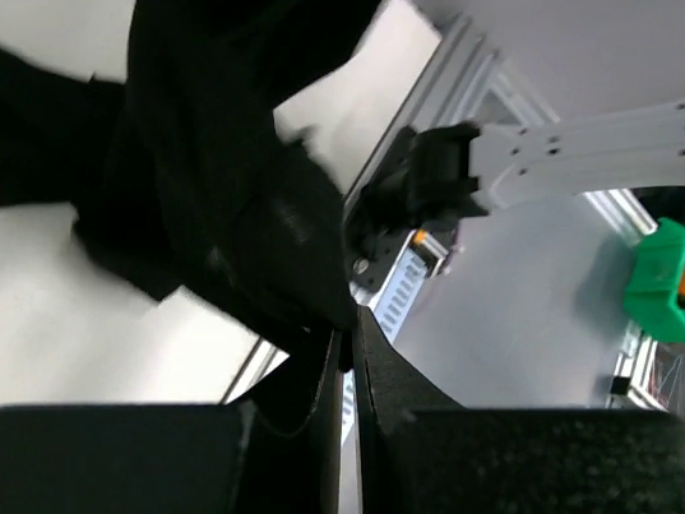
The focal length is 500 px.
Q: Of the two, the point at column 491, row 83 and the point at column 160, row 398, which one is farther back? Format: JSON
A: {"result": "point at column 491, row 83"}
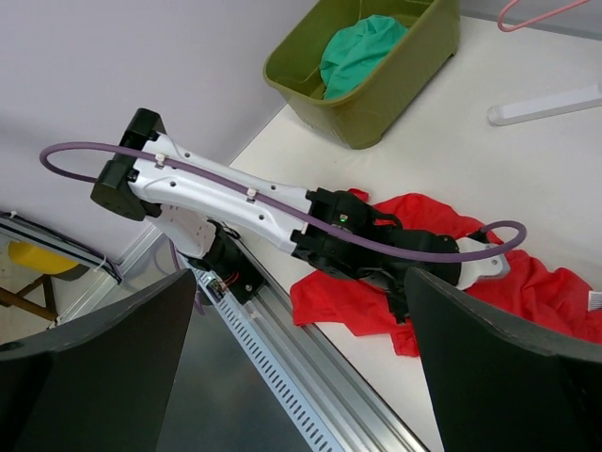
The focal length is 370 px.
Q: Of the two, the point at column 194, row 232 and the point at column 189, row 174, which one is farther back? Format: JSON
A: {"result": "point at column 194, row 232"}
